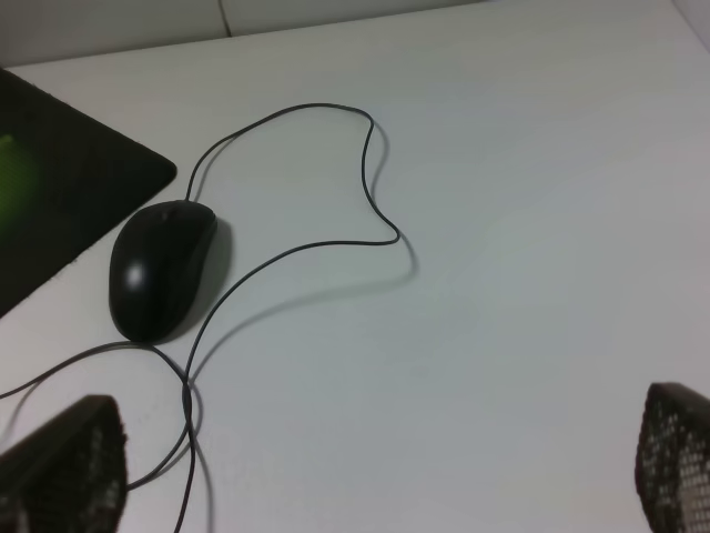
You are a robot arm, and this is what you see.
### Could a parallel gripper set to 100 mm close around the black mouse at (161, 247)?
Yep

